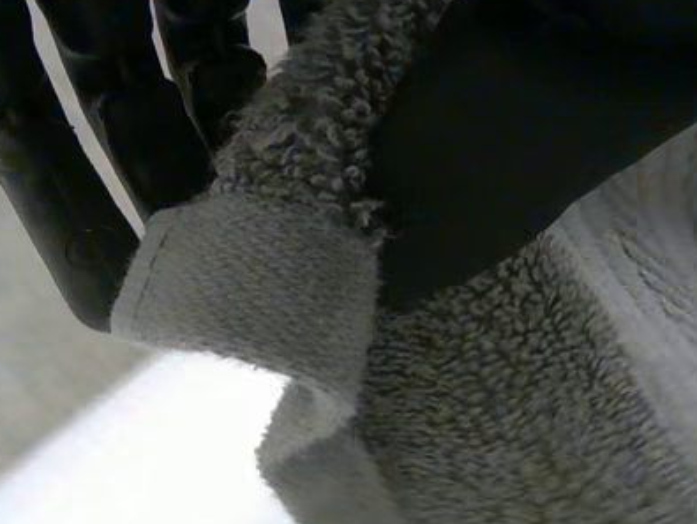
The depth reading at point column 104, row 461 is 505 mm.
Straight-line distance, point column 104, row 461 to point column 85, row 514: 54 mm.
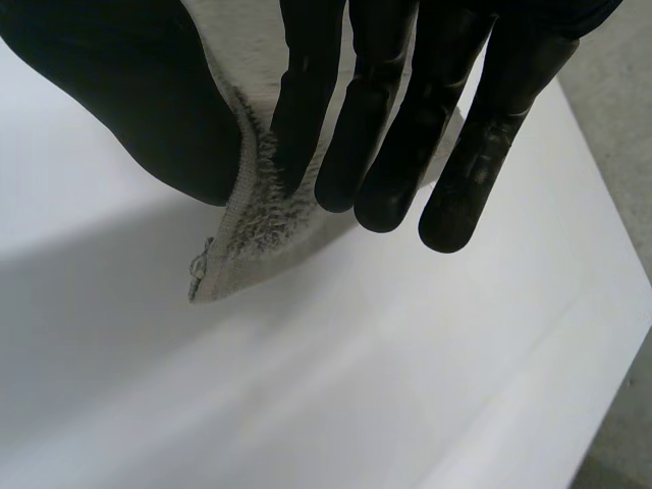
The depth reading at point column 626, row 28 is 552 mm.
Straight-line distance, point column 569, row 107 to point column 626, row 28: 118 mm.
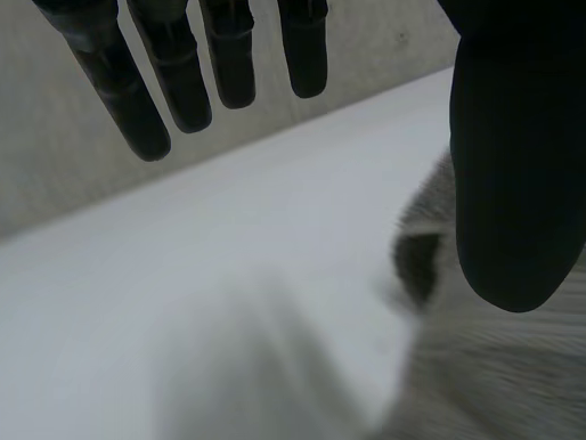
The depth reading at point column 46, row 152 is 625 mm.
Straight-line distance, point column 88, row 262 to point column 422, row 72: 610 mm.
